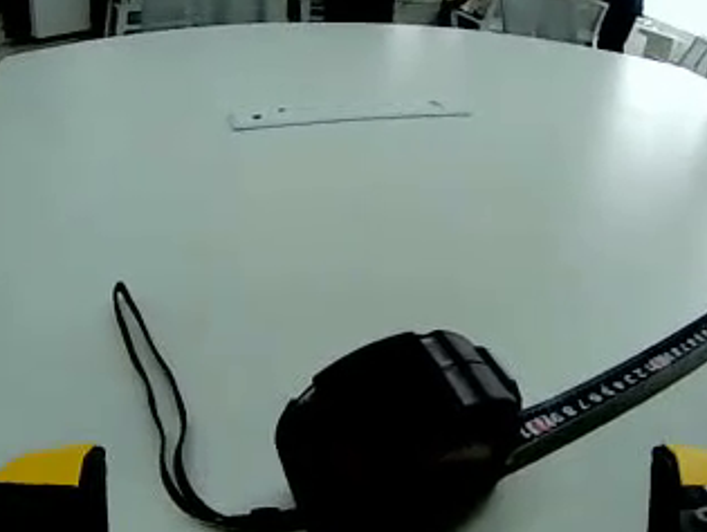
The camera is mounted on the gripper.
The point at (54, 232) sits 12.0in from the camera.
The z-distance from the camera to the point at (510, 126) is 21.6in.
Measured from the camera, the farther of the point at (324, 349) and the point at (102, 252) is the point at (102, 252).
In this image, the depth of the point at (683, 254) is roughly 13.9in.
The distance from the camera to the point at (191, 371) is 9.0in.
